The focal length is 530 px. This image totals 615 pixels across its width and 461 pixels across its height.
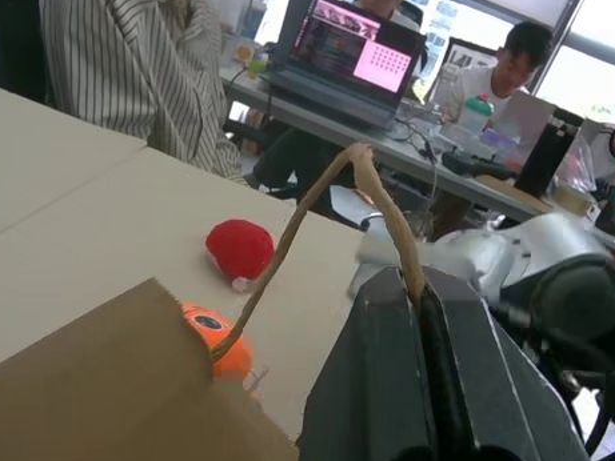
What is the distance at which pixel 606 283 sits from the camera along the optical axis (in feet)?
0.936

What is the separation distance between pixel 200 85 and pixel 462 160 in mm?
542

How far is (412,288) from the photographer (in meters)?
0.081

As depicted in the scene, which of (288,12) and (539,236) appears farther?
(288,12)

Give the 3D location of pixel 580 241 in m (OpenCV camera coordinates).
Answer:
(0.161, 0.007, 0.297)

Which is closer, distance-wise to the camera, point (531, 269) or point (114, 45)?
point (531, 269)

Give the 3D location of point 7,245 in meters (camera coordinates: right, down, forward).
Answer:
(-0.240, 0.013, 0.435)

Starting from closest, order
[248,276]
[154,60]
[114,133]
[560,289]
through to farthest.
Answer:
[560,289]
[248,276]
[114,133]
[154,60]

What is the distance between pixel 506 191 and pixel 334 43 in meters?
0.457

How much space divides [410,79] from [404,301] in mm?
1085

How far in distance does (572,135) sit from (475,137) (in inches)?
8.72

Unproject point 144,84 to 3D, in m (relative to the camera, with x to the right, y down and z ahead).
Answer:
(-0.296, -0.265, 0.984)

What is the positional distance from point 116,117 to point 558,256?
889 mm

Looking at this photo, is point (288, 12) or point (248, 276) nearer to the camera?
point (248, 276)

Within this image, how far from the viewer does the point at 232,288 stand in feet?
1.578

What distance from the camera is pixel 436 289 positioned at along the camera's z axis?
7.8cm

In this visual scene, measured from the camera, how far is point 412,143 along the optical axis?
1.062 meters

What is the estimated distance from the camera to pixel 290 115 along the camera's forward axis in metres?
1.011

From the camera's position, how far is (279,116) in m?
1.016

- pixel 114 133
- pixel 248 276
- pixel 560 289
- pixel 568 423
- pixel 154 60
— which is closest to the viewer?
pixel 568 423

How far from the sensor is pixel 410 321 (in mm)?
70

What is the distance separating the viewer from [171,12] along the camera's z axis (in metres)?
0.998

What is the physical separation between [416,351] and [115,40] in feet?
3.292
